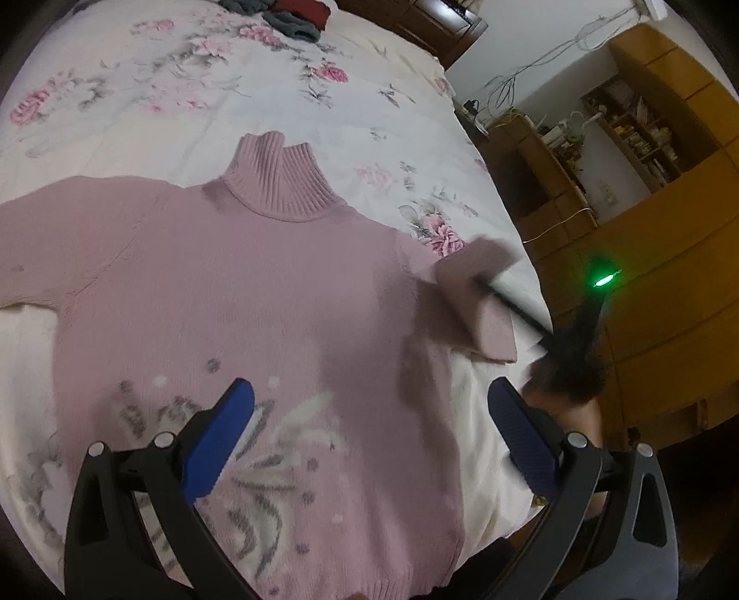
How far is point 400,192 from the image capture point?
47.5 cm

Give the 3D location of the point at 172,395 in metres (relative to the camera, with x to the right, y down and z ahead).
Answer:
(-0.158, 0.074, 0.177)

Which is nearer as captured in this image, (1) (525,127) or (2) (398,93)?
(2) (398,93)

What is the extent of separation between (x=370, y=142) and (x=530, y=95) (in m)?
2.10

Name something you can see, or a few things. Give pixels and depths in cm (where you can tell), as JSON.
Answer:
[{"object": "sweater", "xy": [230, 286], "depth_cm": 24.9}, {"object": "bed", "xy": [138, 93]}]

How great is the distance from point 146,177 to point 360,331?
1.022 feet

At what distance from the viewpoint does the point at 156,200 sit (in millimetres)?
225

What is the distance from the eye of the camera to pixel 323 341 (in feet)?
0.92

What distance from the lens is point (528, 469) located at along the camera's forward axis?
2.90 inches

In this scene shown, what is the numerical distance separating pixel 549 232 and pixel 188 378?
1892 millimetres

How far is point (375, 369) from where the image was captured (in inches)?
11.78

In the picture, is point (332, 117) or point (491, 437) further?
point (332, 117)

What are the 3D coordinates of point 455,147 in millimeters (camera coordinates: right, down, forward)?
(270, -495, 785)

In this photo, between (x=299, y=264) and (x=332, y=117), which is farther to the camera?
(x=332, y=117)

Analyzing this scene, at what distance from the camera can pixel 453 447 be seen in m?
0.31

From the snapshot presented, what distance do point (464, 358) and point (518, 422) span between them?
0.32 m

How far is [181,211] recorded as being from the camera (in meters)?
0.24

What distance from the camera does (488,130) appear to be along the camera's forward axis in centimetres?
184.9
